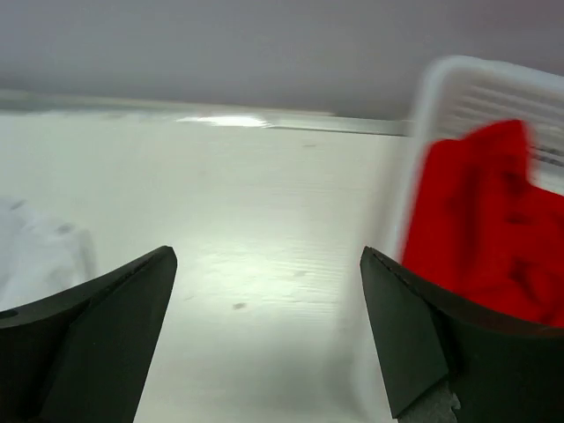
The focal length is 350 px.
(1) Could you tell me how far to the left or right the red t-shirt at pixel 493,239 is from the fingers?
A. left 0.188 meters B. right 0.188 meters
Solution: B
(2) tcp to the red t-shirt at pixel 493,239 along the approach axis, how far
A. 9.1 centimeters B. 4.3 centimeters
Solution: A
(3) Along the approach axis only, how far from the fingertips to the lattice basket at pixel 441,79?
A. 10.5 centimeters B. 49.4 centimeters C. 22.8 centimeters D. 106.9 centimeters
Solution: C
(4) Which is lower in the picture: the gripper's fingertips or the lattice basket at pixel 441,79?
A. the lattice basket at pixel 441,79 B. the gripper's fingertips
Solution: B
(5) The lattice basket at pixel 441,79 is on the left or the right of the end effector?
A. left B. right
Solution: B
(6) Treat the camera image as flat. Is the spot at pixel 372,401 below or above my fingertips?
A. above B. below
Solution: B
